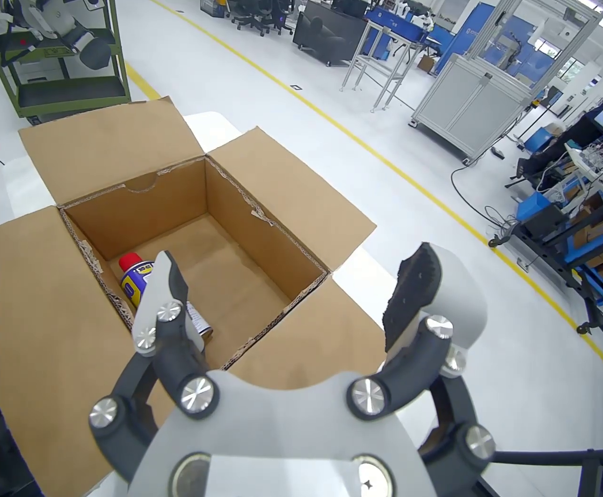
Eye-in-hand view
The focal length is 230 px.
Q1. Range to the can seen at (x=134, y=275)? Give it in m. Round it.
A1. around 0.33 m

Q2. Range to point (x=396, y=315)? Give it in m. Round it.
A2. around 0.10 m

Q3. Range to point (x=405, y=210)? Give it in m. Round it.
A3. around 1.86 m

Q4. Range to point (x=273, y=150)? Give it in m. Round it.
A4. around 0.41 m

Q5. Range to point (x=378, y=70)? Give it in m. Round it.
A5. around 2.72 m

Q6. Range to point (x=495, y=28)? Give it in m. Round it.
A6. around 2.20 m

